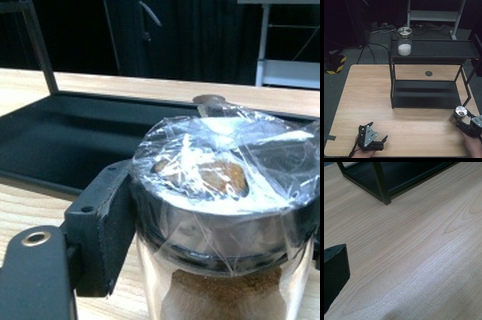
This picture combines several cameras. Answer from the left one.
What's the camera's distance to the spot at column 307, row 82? Approx. 142.2 centimetres
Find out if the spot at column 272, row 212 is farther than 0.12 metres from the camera No
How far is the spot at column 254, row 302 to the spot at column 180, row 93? Approx. 42.1 centimetres
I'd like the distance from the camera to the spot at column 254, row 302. Approx. 7.5 centimetres
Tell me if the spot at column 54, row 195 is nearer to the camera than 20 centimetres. No
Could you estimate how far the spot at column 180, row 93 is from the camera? Approx. 47.0 centimetres
